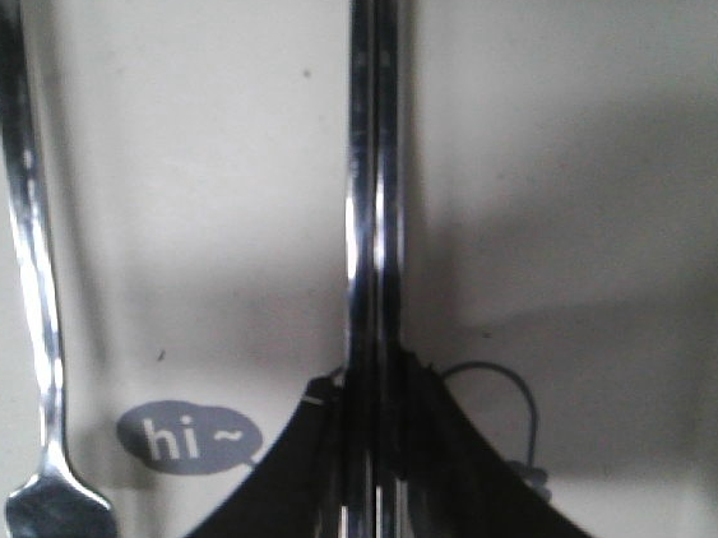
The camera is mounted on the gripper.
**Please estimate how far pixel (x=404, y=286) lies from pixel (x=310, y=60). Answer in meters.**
~0.05 meters

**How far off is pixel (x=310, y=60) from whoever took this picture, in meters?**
That's 0.11 meters.

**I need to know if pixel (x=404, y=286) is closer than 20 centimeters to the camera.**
Yes.

